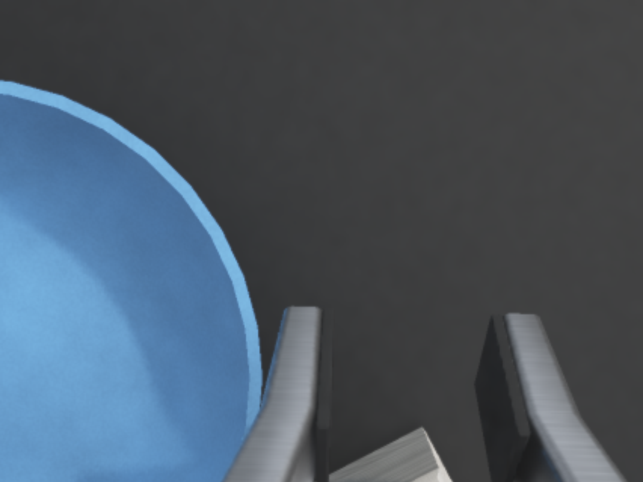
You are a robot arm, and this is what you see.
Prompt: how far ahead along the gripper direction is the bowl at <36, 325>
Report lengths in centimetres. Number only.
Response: 3.7

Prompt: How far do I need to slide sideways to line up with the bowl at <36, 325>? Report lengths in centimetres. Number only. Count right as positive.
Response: -10.1

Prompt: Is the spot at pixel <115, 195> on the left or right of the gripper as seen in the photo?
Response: left

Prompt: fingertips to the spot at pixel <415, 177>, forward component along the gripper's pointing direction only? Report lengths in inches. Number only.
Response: 2.6

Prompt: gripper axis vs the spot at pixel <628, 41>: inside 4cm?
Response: No

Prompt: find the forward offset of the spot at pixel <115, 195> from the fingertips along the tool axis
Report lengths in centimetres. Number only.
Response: 5.1

